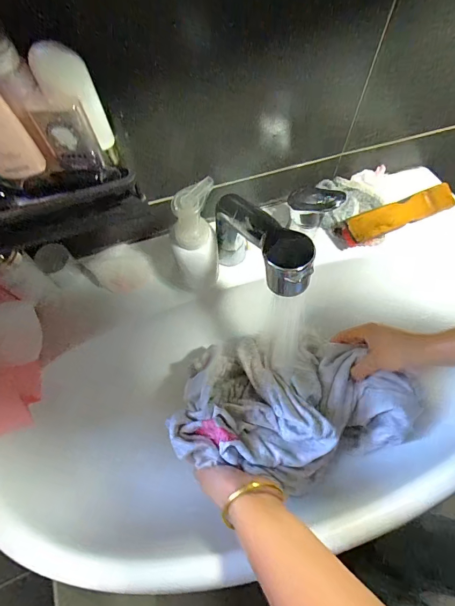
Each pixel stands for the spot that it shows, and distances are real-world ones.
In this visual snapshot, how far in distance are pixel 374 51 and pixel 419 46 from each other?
56mm

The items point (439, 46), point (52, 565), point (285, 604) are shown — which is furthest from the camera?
point (439, 46)

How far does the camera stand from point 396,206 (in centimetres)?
53.4

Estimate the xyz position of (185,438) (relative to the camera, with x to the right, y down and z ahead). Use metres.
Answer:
(-0.049, 0.157, 0.408)

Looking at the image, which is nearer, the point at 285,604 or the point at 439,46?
the point at 285,604

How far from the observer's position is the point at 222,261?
527 millimetres

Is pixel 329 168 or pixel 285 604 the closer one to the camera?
pixel 285 604

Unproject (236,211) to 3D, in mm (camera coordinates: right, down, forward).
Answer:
(10, -104, 401)

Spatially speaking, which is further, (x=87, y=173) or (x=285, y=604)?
(x=87, y=173)

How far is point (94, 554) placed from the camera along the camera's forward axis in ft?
1.244

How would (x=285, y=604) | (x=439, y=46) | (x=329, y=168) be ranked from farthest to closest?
1. (x=329, y=168)
2. (x=439, y=46)
3. (x=285, y=604)

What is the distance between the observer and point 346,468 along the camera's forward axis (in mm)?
489

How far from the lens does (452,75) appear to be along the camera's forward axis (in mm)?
465

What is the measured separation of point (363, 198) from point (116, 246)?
391 millimetres

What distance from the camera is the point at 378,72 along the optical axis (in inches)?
17.26

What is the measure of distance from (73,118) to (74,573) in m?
0.449

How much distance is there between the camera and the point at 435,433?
18.55 inches

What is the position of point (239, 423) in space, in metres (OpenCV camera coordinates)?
(0.014, 0.149, 0.433)

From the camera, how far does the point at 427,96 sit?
0.491 metres

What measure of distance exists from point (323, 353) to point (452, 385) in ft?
0.618

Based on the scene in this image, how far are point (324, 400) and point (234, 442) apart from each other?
5.94 inches

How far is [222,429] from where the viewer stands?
1.329 ft

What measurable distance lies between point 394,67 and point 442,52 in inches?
2.20
